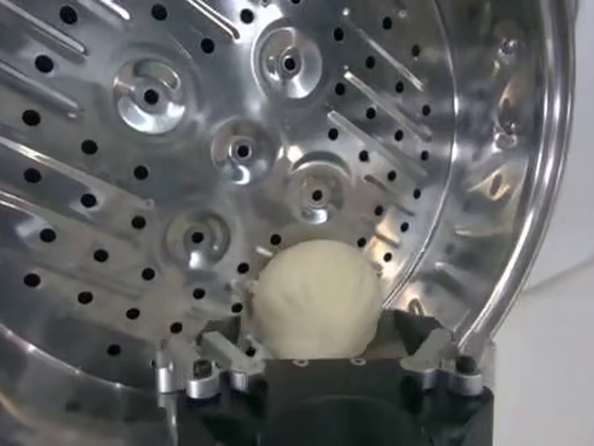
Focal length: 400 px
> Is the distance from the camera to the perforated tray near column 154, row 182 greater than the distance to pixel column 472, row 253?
no
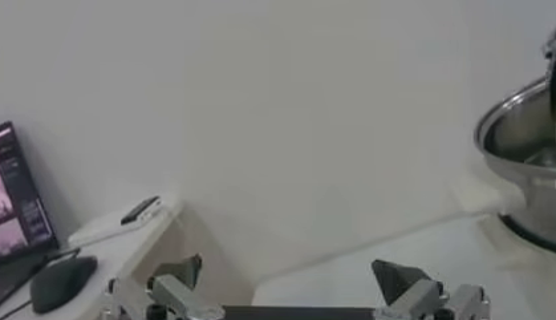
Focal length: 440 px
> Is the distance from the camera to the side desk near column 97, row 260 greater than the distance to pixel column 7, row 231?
no
